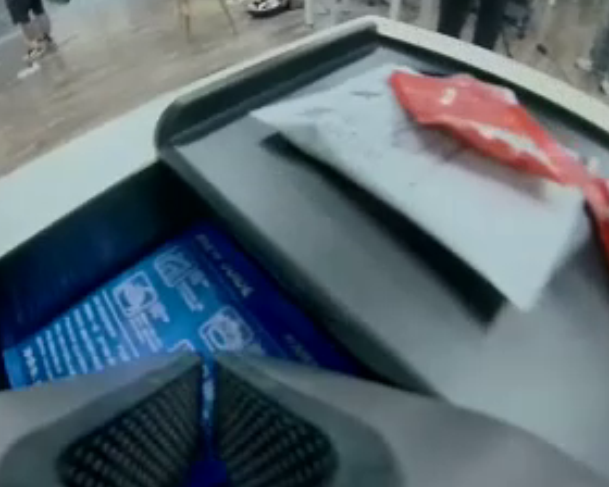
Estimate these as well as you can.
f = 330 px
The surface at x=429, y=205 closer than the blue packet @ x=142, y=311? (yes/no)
Yes.
